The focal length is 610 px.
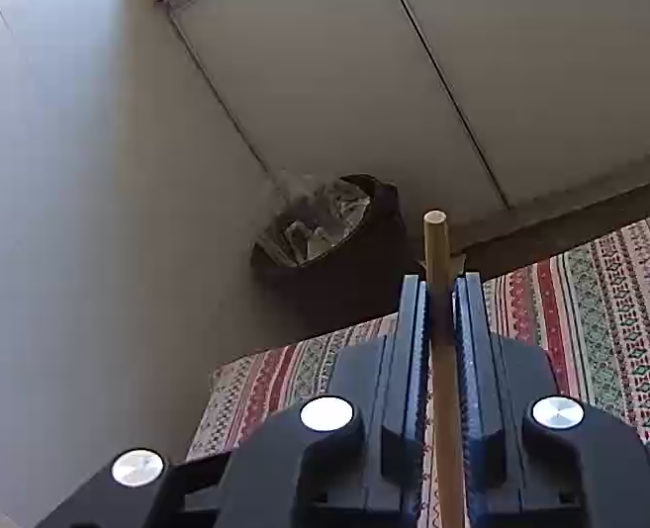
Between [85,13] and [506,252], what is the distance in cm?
86.3

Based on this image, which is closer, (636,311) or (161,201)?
(636,311)

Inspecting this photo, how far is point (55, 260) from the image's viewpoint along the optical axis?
72.4 centimetres

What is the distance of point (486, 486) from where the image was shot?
0.236 ft

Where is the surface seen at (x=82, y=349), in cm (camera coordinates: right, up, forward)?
(-30.6, -11.7, 72.4)

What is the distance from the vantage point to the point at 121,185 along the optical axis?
85.4 cm

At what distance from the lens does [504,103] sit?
97.6 cm

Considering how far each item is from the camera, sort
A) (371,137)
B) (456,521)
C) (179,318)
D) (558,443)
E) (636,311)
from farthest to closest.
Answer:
(371,137) > (179,318) > (636,311) > (456,521) > (558,443)

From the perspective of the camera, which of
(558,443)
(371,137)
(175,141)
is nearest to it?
(558,443)

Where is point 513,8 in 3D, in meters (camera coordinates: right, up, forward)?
(0.292, 0.400, 0.865)

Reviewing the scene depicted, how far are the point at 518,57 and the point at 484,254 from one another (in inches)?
16.09

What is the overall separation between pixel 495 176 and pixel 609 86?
10.57 inches

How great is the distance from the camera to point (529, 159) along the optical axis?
103.3 centimetres

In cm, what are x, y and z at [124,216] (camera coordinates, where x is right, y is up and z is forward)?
(-29.1, 5.9, 84.6)

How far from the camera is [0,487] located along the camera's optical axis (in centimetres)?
55.8

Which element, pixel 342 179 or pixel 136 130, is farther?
pixel 342 179

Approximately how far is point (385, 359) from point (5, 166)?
723 mm

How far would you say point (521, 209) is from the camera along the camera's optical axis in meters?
1.109

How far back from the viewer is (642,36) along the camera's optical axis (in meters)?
0.835

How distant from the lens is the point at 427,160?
108.5cm

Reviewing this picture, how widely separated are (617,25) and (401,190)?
499 mm

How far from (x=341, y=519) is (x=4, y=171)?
2.423 feet
